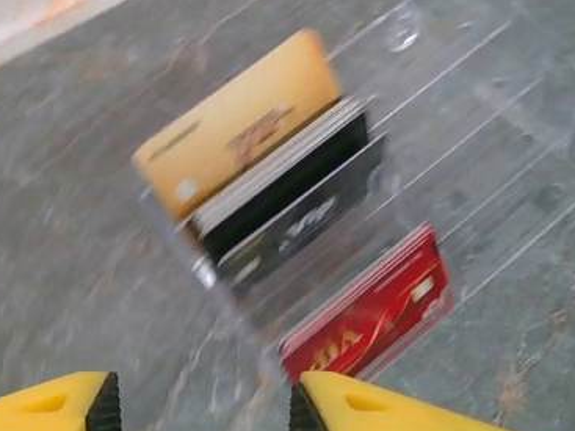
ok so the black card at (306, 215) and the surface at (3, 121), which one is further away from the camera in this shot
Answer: It's the surface at (3, 121).
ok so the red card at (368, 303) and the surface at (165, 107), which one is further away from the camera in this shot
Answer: It's the surface at (165, 107).
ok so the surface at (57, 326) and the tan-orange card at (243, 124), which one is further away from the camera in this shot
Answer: It's the surface at (57, 326).
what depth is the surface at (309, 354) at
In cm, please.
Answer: Somewhere near 27.4 centimetres.
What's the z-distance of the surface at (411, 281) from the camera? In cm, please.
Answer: About 29.2 centimetres.
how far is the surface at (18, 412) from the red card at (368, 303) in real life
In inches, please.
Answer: Roughly 8.6 inches.
